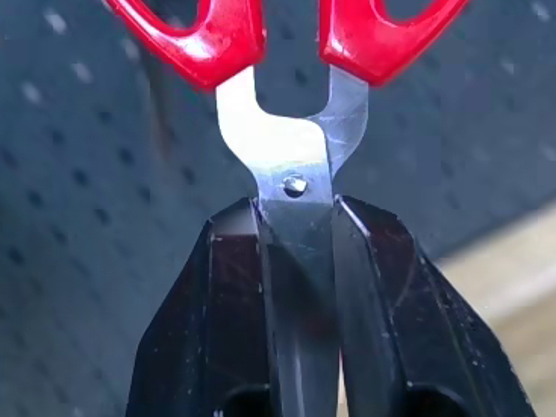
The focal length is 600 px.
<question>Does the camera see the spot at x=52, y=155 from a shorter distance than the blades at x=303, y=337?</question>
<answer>no</answer>
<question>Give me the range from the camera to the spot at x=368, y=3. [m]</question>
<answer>0.100 m</answer>
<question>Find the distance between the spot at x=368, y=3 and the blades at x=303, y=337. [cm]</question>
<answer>5.7 cm</answer>
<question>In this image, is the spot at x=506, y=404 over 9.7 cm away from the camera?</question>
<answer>no</answer>
